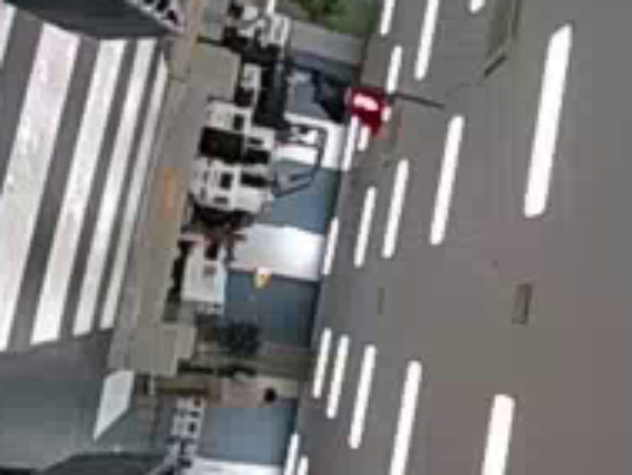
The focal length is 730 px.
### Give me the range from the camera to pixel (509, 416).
about 165.3 in

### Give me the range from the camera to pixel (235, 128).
about 335.4 in

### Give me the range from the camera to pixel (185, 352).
about 281.5 in

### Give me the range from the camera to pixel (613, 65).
about 144.0 in

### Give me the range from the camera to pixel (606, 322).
about 127.6 in

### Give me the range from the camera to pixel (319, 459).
about 353.5 in

